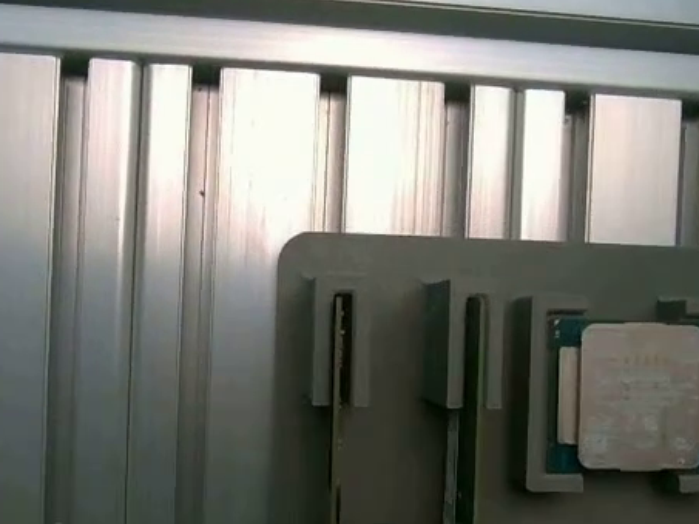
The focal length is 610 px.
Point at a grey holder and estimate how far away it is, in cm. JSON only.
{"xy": [408, 281], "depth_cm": 18.7}
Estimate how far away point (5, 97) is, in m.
0.18
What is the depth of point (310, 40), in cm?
19.2
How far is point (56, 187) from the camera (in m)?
0.19
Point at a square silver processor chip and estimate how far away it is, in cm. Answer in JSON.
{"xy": [639, 396], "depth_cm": 17.7}
